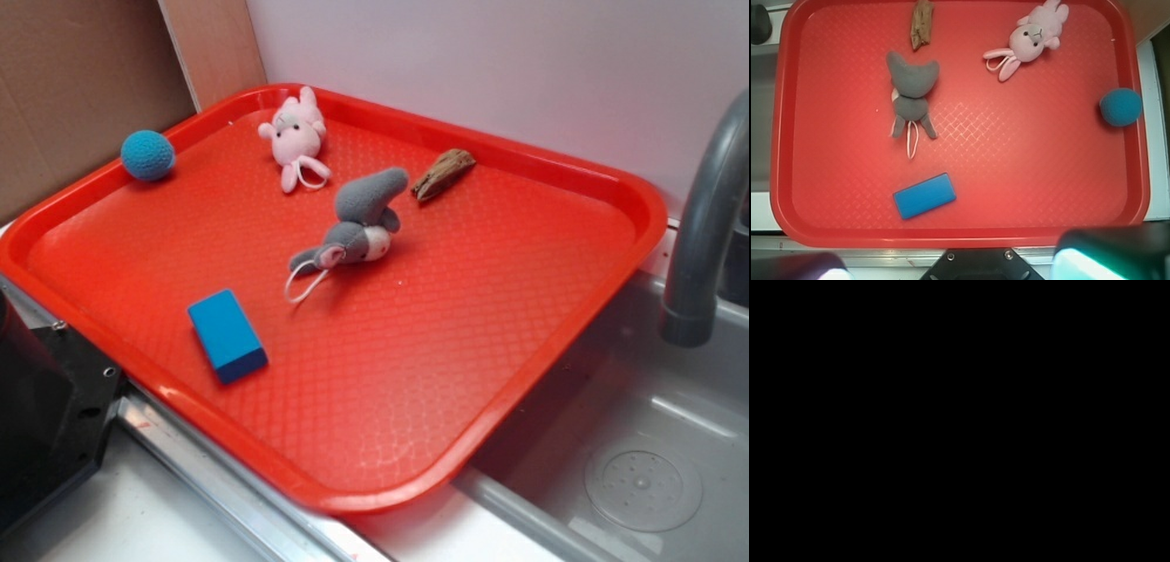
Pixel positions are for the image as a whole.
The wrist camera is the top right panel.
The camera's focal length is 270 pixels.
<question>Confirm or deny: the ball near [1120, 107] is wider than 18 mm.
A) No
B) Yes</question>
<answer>B) Yes</answer>
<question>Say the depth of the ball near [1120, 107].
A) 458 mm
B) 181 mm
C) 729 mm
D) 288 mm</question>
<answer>D) 288 mm</answer>
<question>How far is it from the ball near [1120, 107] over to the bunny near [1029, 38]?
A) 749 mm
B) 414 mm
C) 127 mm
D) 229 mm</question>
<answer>C) 127 mm</answer>
